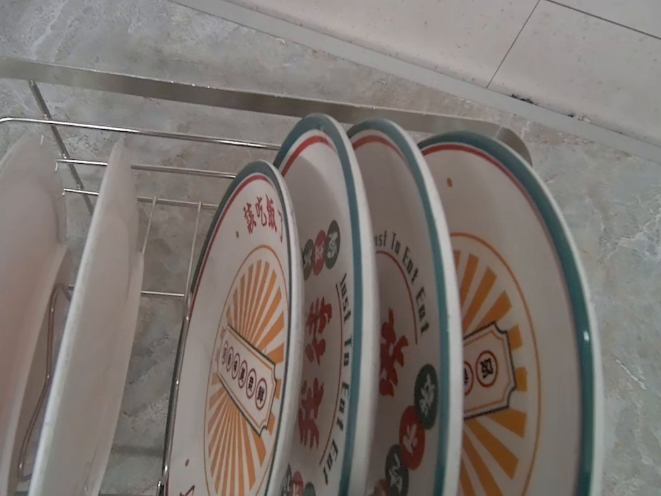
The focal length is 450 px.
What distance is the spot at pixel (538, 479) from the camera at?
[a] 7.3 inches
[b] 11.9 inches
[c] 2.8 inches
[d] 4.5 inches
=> d
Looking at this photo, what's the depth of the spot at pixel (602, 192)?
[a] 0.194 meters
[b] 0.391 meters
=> b
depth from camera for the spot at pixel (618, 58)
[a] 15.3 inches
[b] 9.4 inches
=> a
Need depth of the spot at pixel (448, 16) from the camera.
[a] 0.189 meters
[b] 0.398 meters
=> b
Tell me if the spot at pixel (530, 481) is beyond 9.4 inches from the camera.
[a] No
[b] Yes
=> a
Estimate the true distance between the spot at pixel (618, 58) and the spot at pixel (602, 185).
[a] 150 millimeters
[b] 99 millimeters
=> b
